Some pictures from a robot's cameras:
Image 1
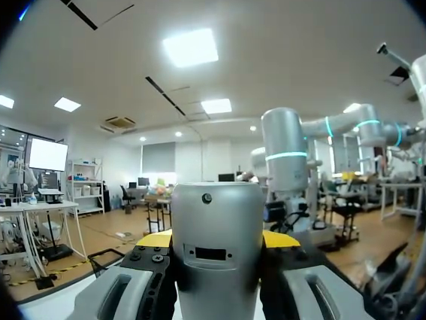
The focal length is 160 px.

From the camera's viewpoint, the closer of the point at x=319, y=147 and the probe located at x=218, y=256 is the probe located at x=218, y=256.
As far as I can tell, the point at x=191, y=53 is 1.68 metres from the camera.
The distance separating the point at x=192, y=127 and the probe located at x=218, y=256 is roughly 4.55 metres.
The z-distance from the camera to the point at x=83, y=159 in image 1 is 3.63 metres.
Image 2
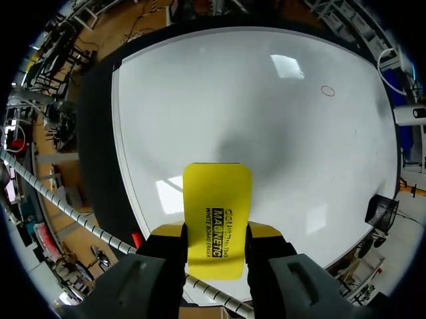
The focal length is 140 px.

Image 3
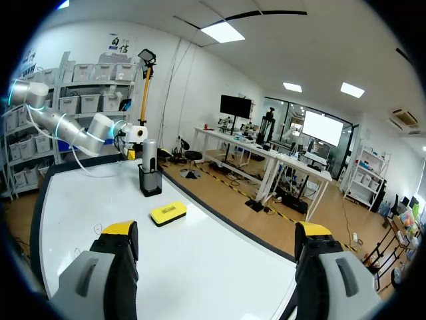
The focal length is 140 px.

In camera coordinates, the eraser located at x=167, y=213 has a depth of 0.36 metres.
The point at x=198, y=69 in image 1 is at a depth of 2.13 metres.
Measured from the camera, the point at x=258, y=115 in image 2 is 0.18 metres away.
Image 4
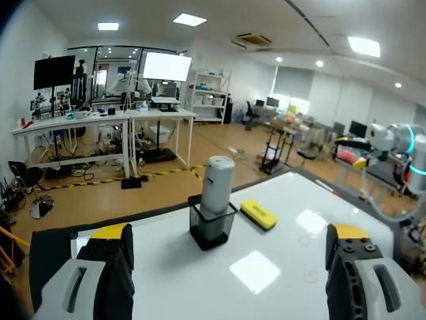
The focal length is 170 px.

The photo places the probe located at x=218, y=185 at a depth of 0.27 metres.
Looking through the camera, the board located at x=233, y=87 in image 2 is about 0.18 metres away.
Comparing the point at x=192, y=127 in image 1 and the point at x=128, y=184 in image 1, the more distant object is the point at x=128, y=184 in image 1.
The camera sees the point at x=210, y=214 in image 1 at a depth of 0.07 metres.
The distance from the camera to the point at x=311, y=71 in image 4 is 4.04 metres.
